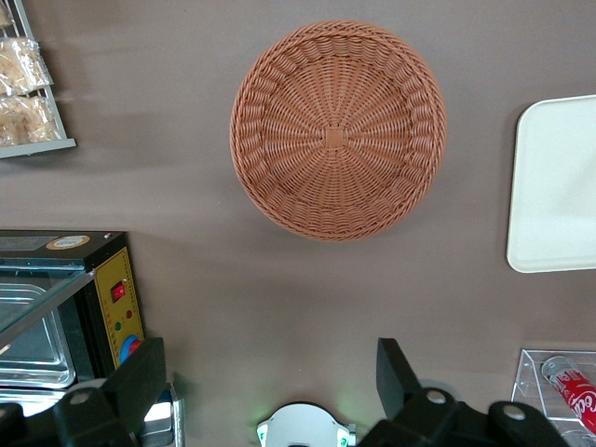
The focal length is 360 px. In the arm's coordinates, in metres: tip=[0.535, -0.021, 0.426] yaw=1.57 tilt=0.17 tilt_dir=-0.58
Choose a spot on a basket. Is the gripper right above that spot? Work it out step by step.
Basket: at (338, 125)
Spot straight below the gripper: (316, 180)
Offset right in the image ≈ 0.032 m
Offset up in the image ≈ 0.081 m
Image right, in the arm's axes = (cos(yaw), sin(yaw)) = (cos(1.57), sin(1.57)) = (0.001, 1.000)
Image up, in the arm's axes = (-sin(yaw), cos(yaw)) = (-1.000, 0.001)
Move = offset right × image right + offset up × image up = 0.032 × (0.001, 1.000) + 0.081 × (-1.000, 0.001) = (-0.081, 0.032) m
New position = tip + move = (0.535, -0.021) + (-0.081, 0.032) = (0.454, 0.011) m
Distance to move = √((-0.081)² + 0.032²) = 0.087 m
Lined up (within 0.02 m)? 0.087 ≥ 0.02, so no
